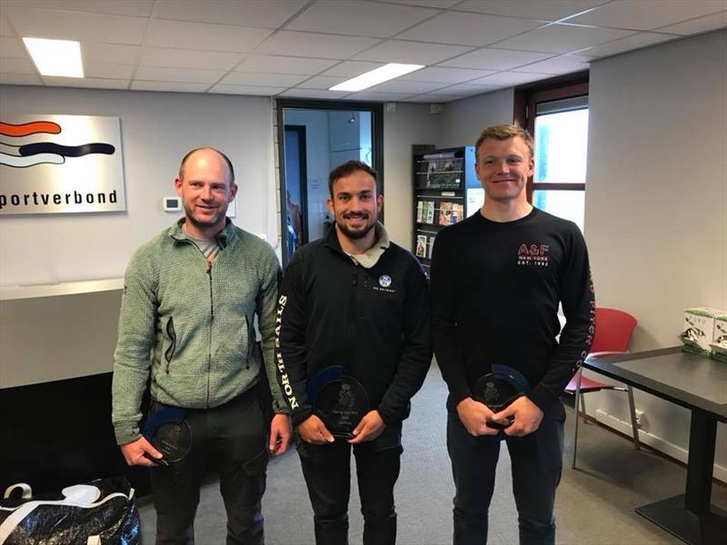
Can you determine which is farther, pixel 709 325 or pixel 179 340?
pixel 709 325

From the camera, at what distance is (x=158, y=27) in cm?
255

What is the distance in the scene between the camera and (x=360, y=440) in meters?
1.62

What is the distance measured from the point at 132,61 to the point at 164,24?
2.77 ft

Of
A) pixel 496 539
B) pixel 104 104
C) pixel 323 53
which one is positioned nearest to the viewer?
pixel 496 539

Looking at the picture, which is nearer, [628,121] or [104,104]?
[628,121]

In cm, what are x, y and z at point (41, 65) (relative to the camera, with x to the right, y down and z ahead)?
(-188, -120, 331)

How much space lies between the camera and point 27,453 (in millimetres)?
2434

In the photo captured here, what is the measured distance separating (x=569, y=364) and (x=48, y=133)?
397 cm

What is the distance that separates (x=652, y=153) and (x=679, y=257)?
1.96 feet

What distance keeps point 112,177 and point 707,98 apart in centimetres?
390

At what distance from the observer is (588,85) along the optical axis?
3723 millimetres

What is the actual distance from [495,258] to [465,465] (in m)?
0.64

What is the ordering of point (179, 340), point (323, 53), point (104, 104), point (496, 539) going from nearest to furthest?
point (179, 340) → point (496, 539) → point (323, 53) → point (104, 104)

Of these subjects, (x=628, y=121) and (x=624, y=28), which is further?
(x=628, y=121)

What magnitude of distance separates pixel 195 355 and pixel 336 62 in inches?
91.6

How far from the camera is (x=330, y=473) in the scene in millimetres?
1687

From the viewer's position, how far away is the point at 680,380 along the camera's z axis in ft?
7.82

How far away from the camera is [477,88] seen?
447 cm

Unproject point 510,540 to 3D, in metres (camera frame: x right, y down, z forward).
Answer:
(0.60, 1.11, 2.35)

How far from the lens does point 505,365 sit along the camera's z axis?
1.64 metres

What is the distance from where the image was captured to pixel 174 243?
1.63m

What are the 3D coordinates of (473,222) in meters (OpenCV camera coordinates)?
(0.33, -0.15, 1.70)
